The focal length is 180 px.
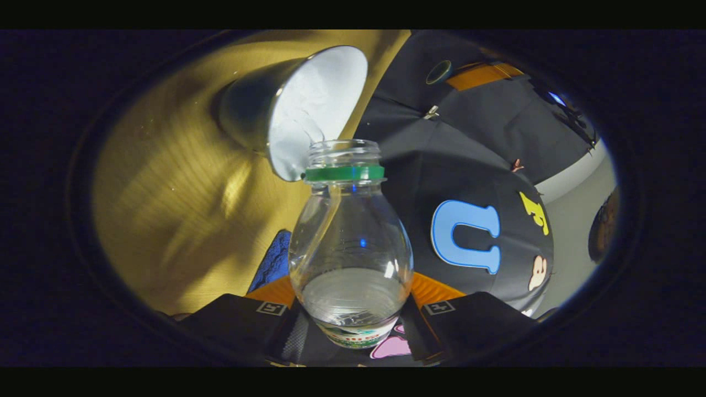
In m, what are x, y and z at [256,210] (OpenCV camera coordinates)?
(-0.073, 0.006, 0.117)

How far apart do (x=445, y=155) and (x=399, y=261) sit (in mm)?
463

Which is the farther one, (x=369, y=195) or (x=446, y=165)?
(x=446, y=165)

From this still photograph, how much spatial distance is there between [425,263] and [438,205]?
0.186 m

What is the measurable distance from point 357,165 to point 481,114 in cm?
56.2

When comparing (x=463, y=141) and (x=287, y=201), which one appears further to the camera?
(x=463, y=141)

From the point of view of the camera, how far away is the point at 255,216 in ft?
0.386

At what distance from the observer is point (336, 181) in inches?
2.67

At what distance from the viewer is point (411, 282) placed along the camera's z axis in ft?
0.254

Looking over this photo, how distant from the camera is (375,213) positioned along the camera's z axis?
0.072 metres

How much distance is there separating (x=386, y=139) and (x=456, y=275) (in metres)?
0.499

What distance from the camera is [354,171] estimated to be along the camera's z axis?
0.066m

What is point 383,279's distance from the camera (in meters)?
0.068

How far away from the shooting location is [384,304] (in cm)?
6.9

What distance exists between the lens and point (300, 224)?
2.97 inches

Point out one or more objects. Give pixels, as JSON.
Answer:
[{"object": "teacup", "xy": [314, 110]}, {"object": "lid", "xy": [439, 71]}, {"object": "clear bottle", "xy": [350, 248]}]

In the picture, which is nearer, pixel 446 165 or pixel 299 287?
pixel 299 287

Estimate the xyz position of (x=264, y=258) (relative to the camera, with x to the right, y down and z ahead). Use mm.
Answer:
(-94, 66, 158)
